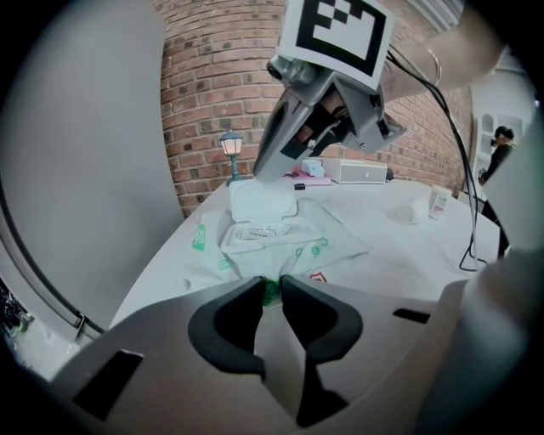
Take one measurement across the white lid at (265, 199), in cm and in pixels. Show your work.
True size ≈ 8.1 cm
Edges: (230, 202), (295, 198)
Apparent size = √((295 − 230)² + (202 − 198)²) = 65 px
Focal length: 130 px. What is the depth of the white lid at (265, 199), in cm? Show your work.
Distance = focal length × true size / apparent size = 130 × 8.1 / 65 = 16.2 cm
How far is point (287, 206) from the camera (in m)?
0.16
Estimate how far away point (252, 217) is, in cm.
15.8
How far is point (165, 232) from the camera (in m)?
0.37
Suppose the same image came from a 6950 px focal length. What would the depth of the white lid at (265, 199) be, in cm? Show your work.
Distance = focal length × true size / apparent size = 6950 × 8.1 / 65 = 866.1 cm
